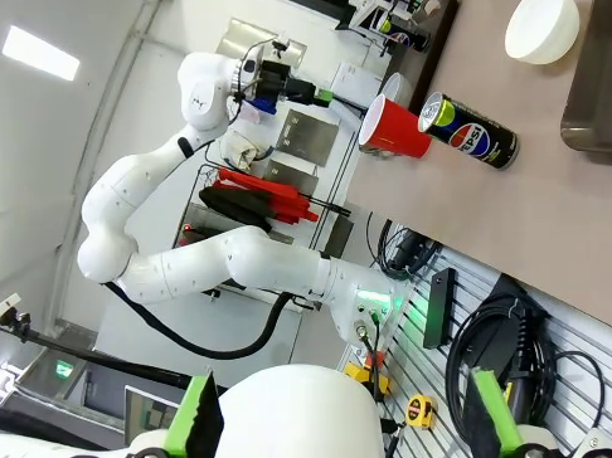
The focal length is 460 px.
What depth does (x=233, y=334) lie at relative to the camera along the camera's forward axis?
193.41 inches

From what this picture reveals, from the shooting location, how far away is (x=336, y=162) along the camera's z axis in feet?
16.028

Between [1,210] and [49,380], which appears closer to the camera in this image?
[1,210]

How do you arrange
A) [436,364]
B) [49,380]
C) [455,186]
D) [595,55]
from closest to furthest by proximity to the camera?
1. [595,55]
2. [455,186]
3. [436,364]
4. [49,380]

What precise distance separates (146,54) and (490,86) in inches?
178.73

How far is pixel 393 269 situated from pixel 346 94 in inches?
152.02

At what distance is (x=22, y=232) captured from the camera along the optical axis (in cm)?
315.7

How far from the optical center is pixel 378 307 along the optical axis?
3.285 ft

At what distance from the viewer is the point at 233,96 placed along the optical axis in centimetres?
96.2

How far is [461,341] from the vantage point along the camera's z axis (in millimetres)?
694

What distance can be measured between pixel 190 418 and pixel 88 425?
4.044 m

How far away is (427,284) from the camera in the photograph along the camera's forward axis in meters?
0.920

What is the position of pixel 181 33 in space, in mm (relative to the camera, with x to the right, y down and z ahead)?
(-1321, -2070, 4405)

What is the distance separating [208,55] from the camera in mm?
934

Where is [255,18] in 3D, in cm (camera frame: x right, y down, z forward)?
(-55.7, -223.6, 447.3)

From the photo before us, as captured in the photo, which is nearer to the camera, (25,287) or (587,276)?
(587,276)

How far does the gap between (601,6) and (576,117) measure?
13.7 cm

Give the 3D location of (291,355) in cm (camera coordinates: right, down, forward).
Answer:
(-16.6, 138.4, 486.9)

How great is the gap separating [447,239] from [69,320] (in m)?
4.903

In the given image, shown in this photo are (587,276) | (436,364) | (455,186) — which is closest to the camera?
(587,276)

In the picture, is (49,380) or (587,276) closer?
(587,276)

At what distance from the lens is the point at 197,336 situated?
486.3 cm

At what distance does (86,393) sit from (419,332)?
5367mm
